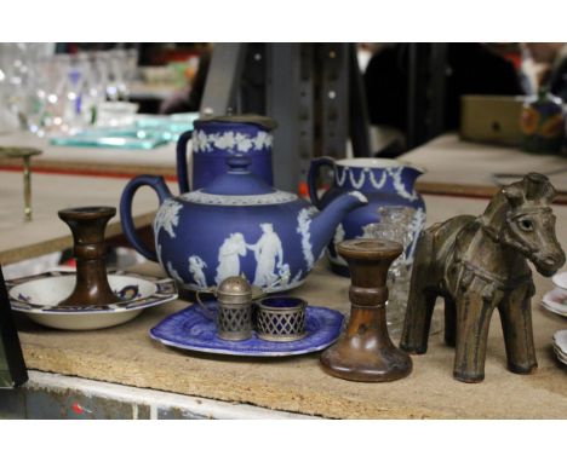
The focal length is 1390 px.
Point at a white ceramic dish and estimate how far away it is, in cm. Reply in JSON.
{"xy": [91, 316], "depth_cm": 129.0}
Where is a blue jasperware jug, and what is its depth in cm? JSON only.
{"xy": [374, 190], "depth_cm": 149.3}
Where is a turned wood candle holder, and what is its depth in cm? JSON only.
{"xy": [367, 317], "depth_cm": 119.1}
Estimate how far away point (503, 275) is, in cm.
117.8
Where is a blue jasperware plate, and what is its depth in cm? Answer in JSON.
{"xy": [207, 339], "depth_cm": 124.3}
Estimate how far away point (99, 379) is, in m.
1.24
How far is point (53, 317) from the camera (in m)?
1.29
